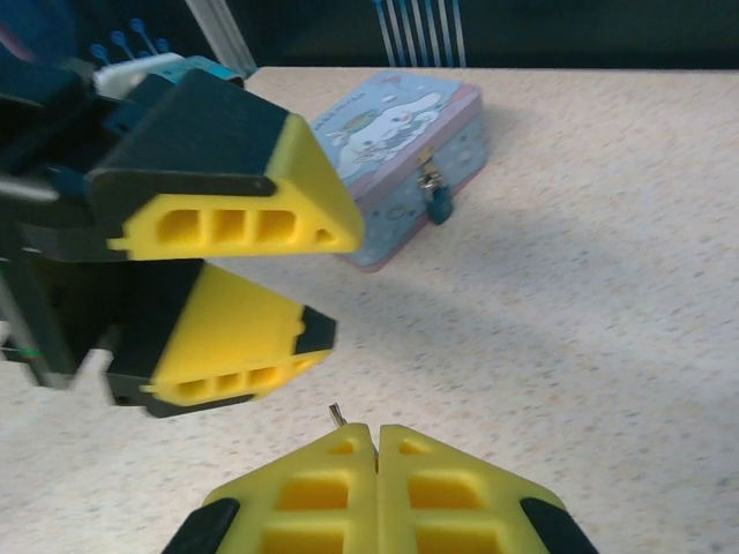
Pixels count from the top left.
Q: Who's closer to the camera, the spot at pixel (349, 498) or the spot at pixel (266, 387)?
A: the spot at pixel (349, 498)
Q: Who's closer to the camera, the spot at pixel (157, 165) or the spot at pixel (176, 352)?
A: the spot at pixel (157, 165)
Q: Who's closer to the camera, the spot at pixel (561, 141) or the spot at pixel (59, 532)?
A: the spot at pixel (59, 532)
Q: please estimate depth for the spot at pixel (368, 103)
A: approx. 41.6 cm
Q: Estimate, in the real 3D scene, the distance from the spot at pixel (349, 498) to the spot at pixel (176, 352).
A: approx. 10.5 cm
